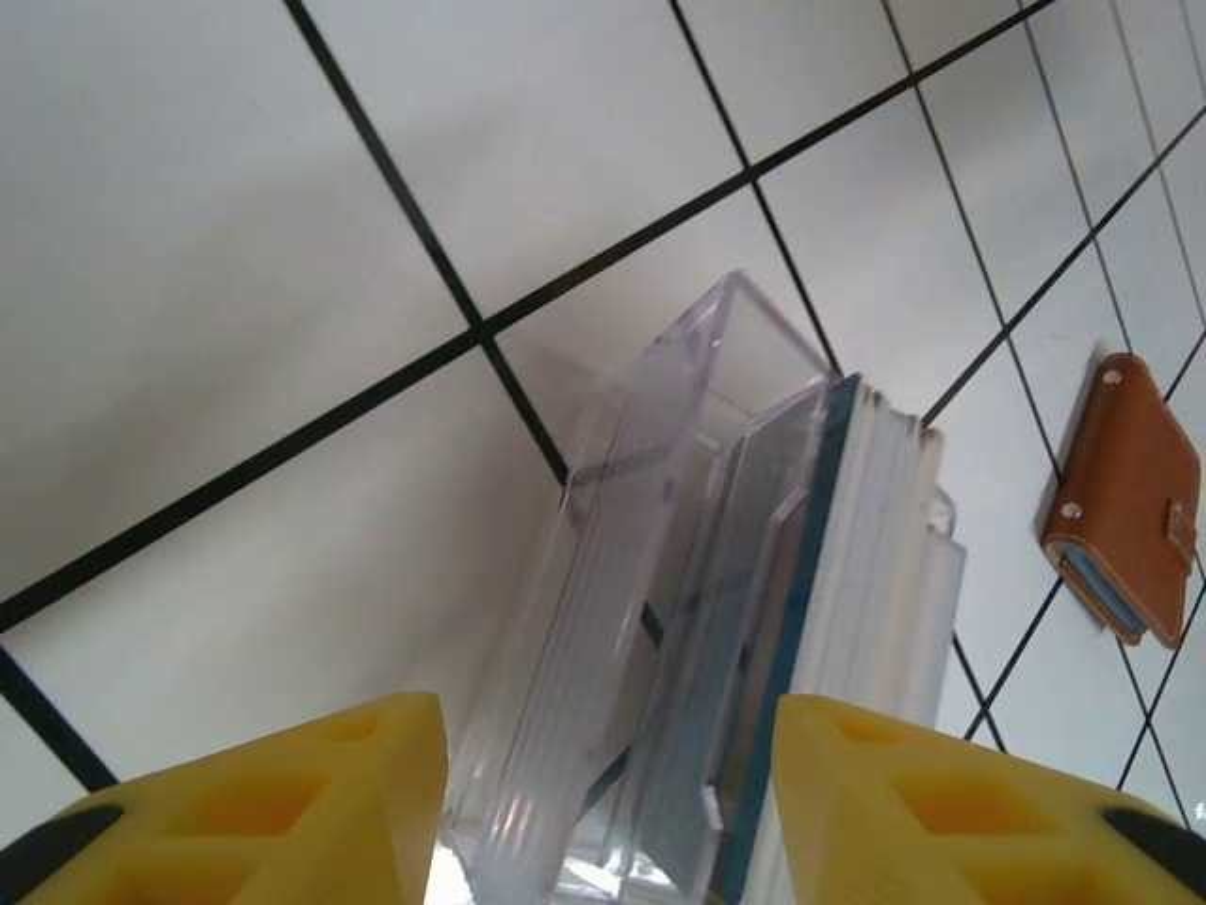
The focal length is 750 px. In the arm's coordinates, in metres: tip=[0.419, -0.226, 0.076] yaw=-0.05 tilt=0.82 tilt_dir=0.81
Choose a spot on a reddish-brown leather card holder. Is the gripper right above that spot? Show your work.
Reddish-brown leather card holder: pixel (1120, 536)
Spot straight below the gripper: (416, 663)
Gap right in the image ≈ 0.277 m
Gap up in the image ≈ 0.028 m
Image right, in the arm's axes = (cos(yaw), sin(yaw)) = (cos(-0.05), sin(-0.05)) = (0.999, -0.050)
Image up, in the arm's axes = (-sin(yaw), cos(yaw)) = (0.050, 0.999)
Move = gap right × image right + gap up × image up = 0.277 × (0.999, -0.050) + 0.028 × (0.050, 0.999) = (0.278, 0.014) m
New position = tip + move = (0.419, -0.226) + (0.278, 0.014) = (0.697, -0.212) m
Distance to move = √(0.278² + 0.014²) = 0.278 m
Lined up (within 0.02 m)? 0.278 ≥ 0.02, so no
